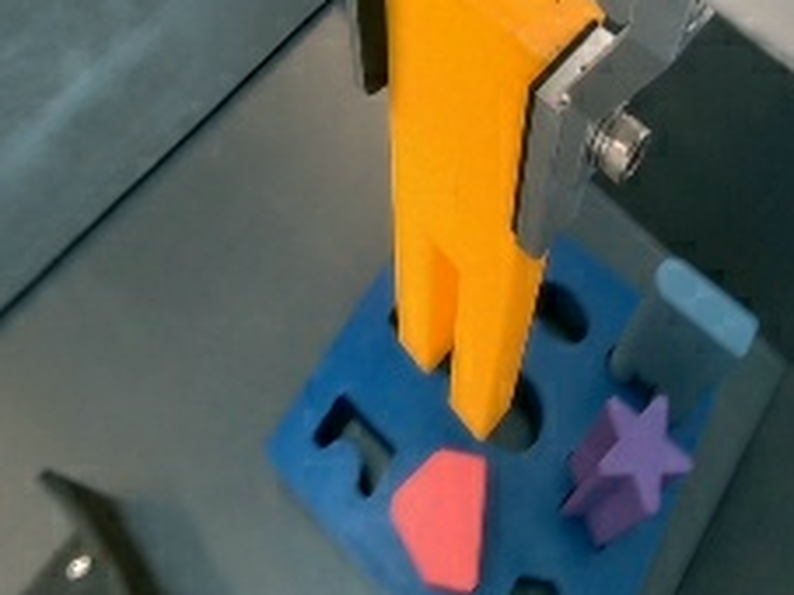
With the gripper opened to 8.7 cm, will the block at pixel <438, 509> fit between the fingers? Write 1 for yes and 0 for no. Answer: 1
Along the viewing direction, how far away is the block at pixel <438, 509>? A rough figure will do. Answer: Roughly 30 cm.
